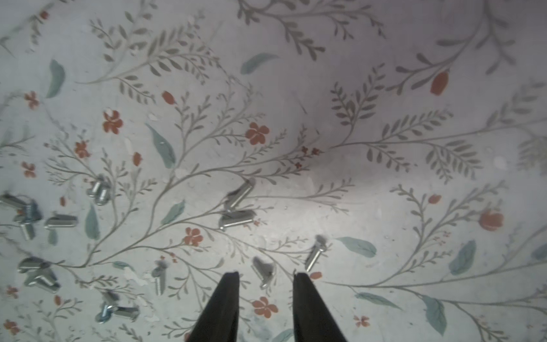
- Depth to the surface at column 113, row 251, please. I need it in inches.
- 7.1 in
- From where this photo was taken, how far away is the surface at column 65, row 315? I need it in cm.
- 20.9 cm
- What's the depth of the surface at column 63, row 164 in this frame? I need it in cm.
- 16.5 cm
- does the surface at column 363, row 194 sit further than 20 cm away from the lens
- no
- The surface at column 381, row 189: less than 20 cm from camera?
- yes
